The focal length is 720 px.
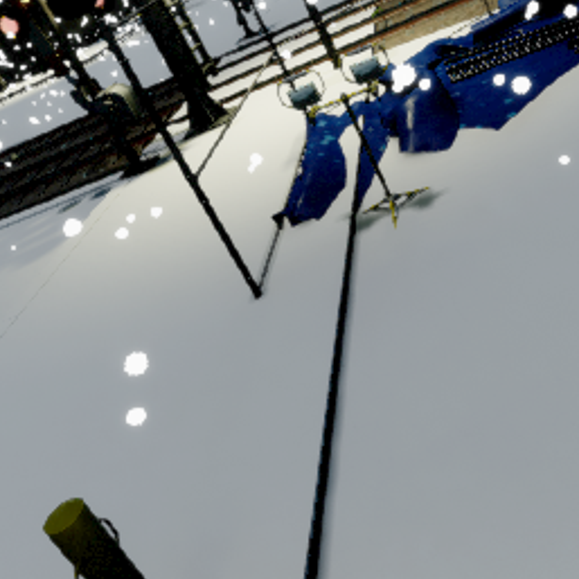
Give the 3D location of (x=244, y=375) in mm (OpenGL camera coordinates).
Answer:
(-351, -695, -6558)

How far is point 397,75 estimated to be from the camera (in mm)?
4803

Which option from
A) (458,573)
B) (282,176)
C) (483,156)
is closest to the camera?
(458,573)

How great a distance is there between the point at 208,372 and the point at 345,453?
1.95 meters

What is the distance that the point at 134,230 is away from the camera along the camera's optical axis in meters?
11.5

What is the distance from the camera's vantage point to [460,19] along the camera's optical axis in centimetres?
1402

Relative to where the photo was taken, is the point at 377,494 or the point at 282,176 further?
the point at 282,176

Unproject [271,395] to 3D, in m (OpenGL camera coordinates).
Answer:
(-0.11, -0.81, -6.10)

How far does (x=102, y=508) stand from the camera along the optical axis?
602 centimetres

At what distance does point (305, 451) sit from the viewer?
17.5 feet

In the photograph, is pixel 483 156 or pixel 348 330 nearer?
pixel 348 330

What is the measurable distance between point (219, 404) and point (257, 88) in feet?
37.0

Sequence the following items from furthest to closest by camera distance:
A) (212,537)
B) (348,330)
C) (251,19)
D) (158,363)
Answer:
(251,19), (158,363), (348,330), (212,537)

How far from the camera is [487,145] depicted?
843 centimetres

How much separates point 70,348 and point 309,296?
3.20 metres

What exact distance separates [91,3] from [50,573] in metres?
10.6

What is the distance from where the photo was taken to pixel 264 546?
15.8ft

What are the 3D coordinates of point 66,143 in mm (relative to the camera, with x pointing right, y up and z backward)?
(-6625, 4551, -22390)

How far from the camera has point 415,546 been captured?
14.5 feet

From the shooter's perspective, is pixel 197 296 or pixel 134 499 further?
pixel 197 296

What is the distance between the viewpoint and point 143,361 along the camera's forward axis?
19.3 feet

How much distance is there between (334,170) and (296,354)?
12.2 feet

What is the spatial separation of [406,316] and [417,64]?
7.32 metres
